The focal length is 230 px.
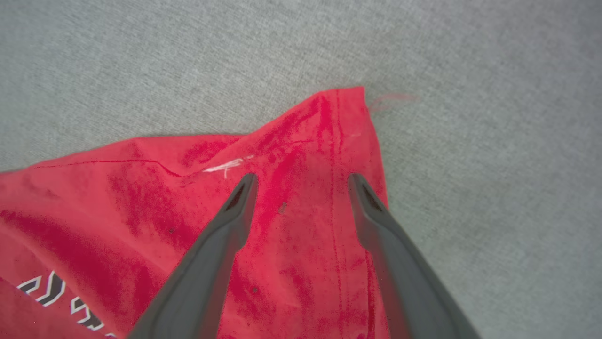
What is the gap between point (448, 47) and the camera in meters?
0.116

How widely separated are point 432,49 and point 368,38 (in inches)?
1.34

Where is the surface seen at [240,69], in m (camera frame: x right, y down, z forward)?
(-0.032, -0.052, 0.121)

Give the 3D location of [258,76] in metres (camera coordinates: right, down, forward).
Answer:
(-0.022, -0.048, 0.122)

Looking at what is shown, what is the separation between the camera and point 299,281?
140mm

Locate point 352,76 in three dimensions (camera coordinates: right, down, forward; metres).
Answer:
(0.028, -0.048, 0.120)

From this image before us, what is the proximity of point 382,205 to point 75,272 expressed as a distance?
193mm

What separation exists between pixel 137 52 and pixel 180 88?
31 mm

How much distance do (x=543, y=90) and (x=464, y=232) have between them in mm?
90

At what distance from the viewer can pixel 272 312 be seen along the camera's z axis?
14.6 centimetres

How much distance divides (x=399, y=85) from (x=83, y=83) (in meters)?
0.178

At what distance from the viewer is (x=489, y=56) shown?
11.6 cm

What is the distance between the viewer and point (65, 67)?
125 mm

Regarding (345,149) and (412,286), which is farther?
(345,149)

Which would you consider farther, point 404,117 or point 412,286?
point 404,117

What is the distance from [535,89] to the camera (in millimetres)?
119

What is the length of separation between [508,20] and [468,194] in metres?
0.095

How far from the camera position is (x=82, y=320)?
0.154 metres

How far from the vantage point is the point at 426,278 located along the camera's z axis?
6.2 centimetres

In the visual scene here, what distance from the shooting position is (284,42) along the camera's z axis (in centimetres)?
11.8

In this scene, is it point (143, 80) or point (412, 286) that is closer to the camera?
point (412, 286)
